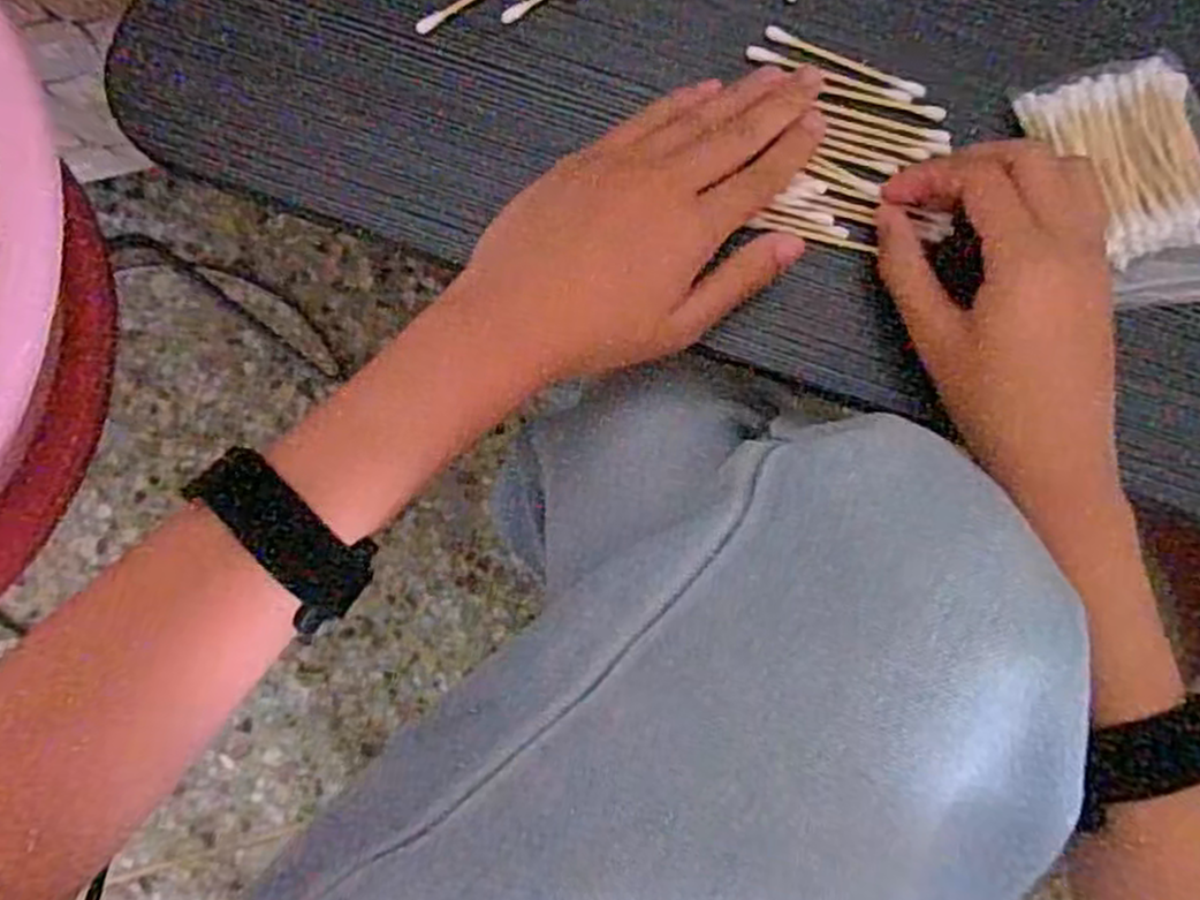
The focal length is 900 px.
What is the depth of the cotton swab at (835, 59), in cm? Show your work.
Endpoints: (764, 32), (926, 97)
True size ≈ 7.2 cm
Size in pixels = √((926 − 764)² + (97 − 32)²) = 175 px
Depth = focal length × true size ÷ size in pixels = 900 × 7.2 ÷ 175 = 37.0 cm
